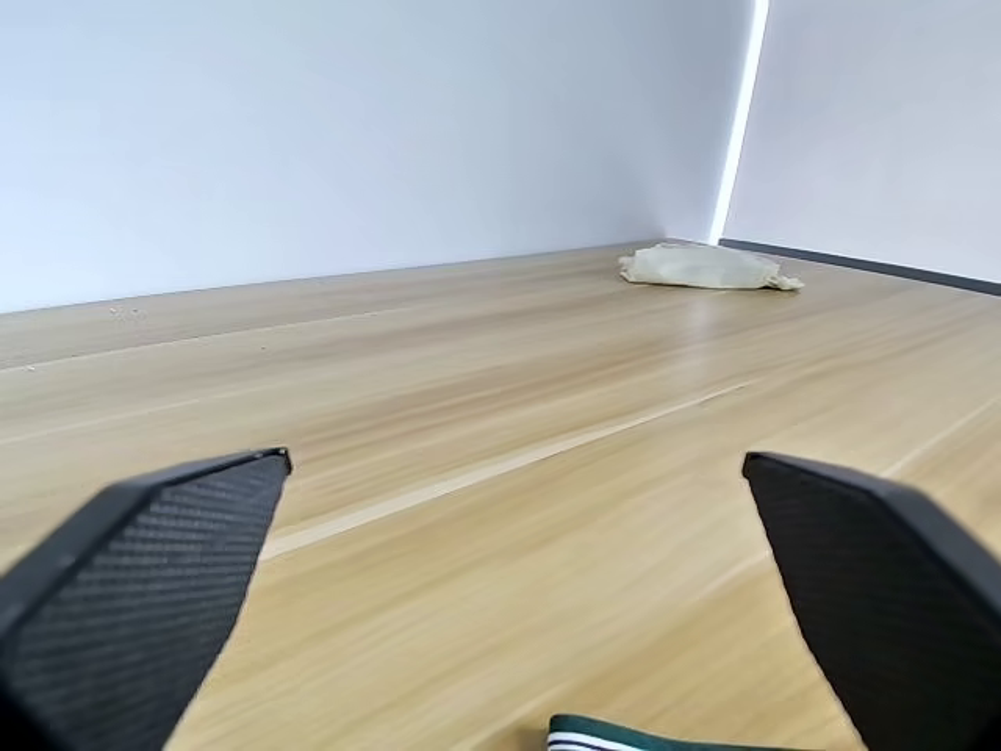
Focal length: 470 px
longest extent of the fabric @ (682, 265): 200 mm.
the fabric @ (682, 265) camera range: 629 mm.
